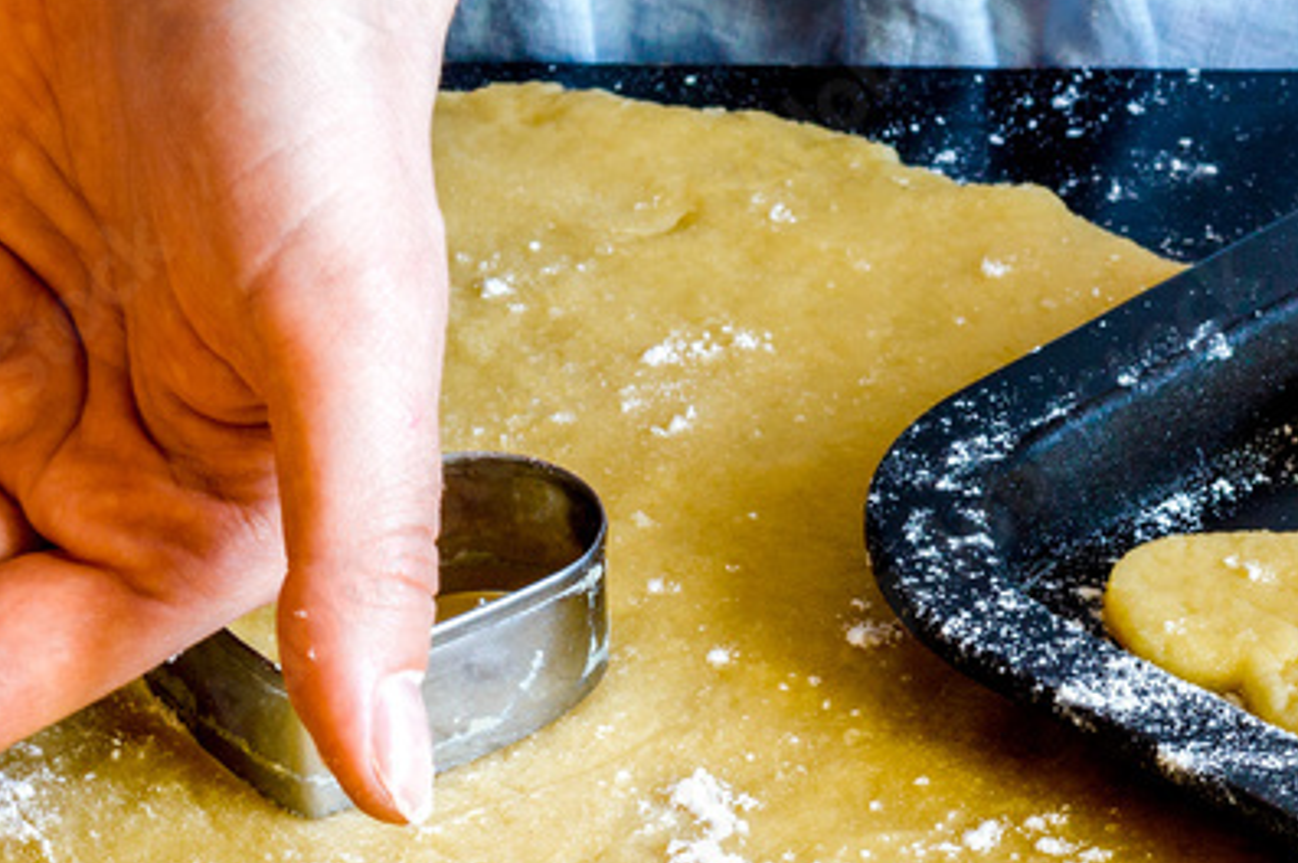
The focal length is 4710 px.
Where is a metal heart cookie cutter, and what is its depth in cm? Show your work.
Pixel: (472, 645)
Edge pixels: (217, 756), (606, 544)
Size in pixels = √((606 − 217)² + (756 − 544)²) = 443 px
Actual size ≈ 5.3 cm
Distance from the camera = focal length × actual size ÷ size in pixels = 4710 × 5.3 ÷ 443 = 56.3 cm
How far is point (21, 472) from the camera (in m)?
0.581
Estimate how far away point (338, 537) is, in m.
0.498
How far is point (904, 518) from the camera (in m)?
0.573
